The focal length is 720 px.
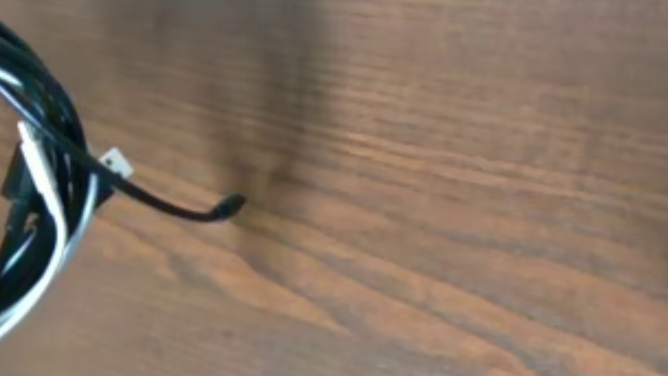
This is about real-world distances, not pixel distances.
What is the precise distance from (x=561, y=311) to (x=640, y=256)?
36 millimetres

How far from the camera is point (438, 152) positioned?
0.32 m

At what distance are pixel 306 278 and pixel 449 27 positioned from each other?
13.3 centimetres

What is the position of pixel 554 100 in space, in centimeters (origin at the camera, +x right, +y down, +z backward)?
(9.3, -3.7, -30.6)

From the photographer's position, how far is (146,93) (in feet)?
1.30

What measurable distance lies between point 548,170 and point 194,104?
0.18 metres

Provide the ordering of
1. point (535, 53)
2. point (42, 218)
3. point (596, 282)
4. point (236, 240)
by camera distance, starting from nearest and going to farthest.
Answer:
point (42, 218) → point (596, 282) → point (535, 53) → point (236, 240)

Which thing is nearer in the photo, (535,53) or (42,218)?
(42,218)

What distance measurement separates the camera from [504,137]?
30.8cm

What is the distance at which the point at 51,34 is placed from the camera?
0.44 m

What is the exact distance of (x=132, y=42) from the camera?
0.41 m

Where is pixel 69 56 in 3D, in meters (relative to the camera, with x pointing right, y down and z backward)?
(-0.155, -0.076, -0.429)

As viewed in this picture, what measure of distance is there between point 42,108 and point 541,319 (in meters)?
0.19

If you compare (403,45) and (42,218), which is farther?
(403,45)

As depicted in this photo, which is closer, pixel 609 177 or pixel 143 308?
pixel 609 177

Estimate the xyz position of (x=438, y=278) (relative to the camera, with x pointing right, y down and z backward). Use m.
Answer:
(0.044, 0.038, -0.296)

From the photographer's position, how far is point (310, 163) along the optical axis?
34.0 centimetres

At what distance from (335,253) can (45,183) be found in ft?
0.48

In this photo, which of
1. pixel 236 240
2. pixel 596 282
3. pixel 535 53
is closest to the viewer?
pixel 596 282

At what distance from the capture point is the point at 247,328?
1.051 ft

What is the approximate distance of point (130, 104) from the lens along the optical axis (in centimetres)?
39.7

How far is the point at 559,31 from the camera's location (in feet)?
1.04

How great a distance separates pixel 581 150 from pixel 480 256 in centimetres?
5.9
